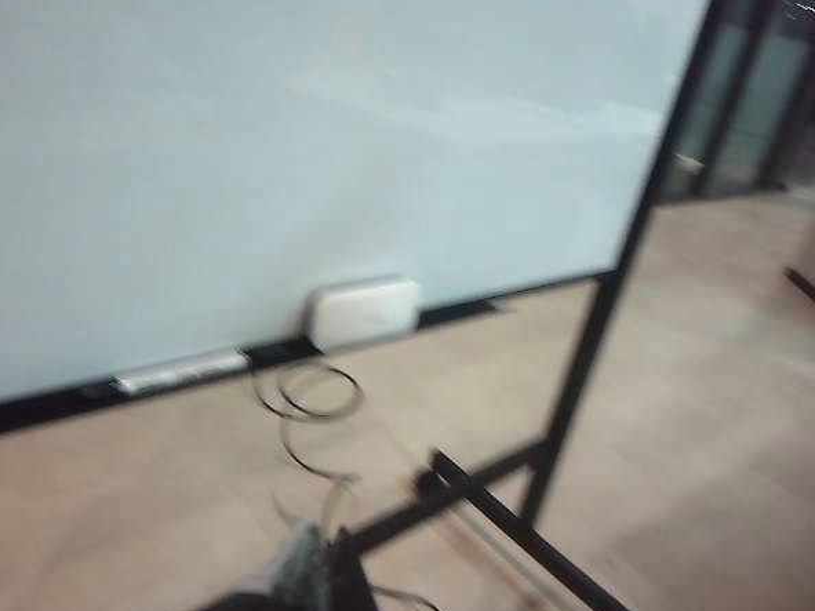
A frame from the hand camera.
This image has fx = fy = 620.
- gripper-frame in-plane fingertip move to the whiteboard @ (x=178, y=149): 15 cm to the left, 5 cm down
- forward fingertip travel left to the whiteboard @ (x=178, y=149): 39 cm
